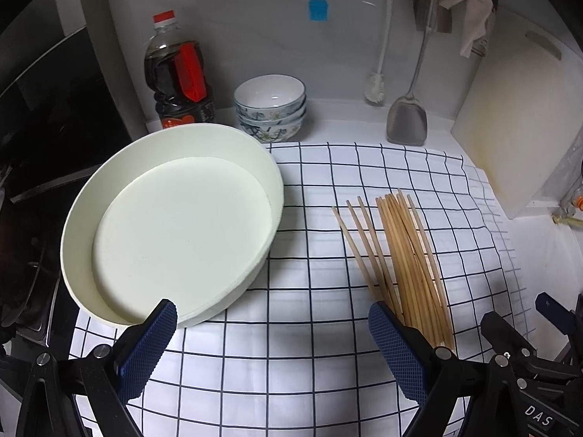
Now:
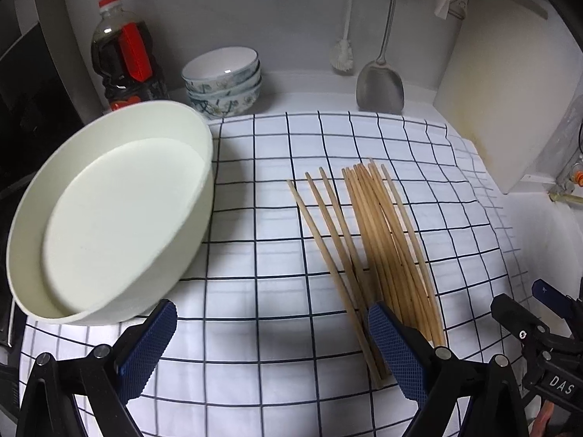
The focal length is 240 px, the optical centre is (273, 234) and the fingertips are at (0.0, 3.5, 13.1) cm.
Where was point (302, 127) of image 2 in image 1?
[342, 157]
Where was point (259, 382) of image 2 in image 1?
[313, 373]
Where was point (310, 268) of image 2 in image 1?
[352, 282]
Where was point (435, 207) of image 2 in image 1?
[450, 233]
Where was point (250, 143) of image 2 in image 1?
[298, 170]
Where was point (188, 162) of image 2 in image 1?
[242, 183]
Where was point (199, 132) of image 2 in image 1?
[258, 158]
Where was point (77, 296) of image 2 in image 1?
[138, 302]
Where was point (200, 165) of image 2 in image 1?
[257, 188]
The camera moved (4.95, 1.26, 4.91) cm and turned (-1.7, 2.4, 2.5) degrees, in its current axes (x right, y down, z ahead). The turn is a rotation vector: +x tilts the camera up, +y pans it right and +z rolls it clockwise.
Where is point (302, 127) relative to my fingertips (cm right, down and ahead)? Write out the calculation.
Same point in image 1: (342, 157)
Lens distortion: too large to triangulate
Estimated depth ≈ 31.1 cm
Right of the camera ≈ 4.2 cm
Down from the camera ≈ -15.0 cm
Offset = (right, down, depth) - fingertips = (4.2, -15.0, 31.1) - (0.0, 3.5, 13.1) = (4.2, -18.5, 18.0) cm
Would the fingertips close on that exact spot? no
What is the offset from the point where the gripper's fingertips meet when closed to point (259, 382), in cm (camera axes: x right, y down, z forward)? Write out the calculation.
Same point in image 1: (313, 373)
Lens distortion: too large to triangulate
Estimated depth ≈ 17.3 cm
Right of the camera ≈ -1.1 cm
Down from the camera ≈ 12.3 cm
Offset = (right, down, depth) - fingertips = (-1.1, 12.3, 17.3) - (0.0, 3.5, 13.1) = (-1.1, 8.8, 4.2) cm
Would the fingertips close on that exact spot? no
